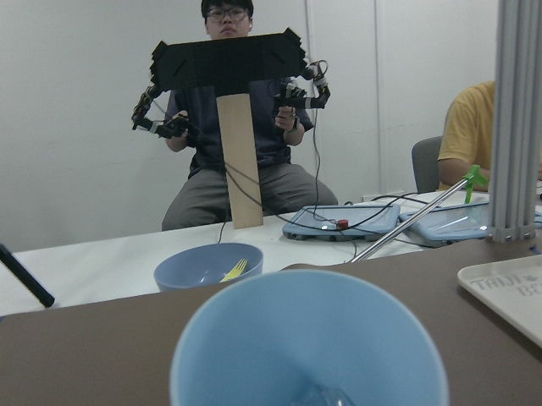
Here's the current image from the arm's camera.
Q: What distance is the surface at (493,390) from the camera at, in centimeters?
A: 33.9 cm
Q: ok so the surface at (271,179) and the surface at (354,76), which one is further away from the camera in this shot
A: The surface at (354,76)
Q: Please report the distance between the lens and the surface at (471,318). (in centimeters)
A: 44.5 cm
Q: Hey, which is nearer the camera, the surface at (496,377) or the surface at (125,316)?
A: The surface at (496,377)
Q: Work out how far the surface at (523,21) is from the camera's viewpoint. (in centimeters)
A: 54.9 cm
Q: Measure the straight-line distance from the surface at (523,21) to the surface at (354,76). (in centimeters)
A: 194.2 cm
Q: Determine the distance from the surface at (125,316) to the surface at (271,179). (in centimeters)
A: 100.4 cm
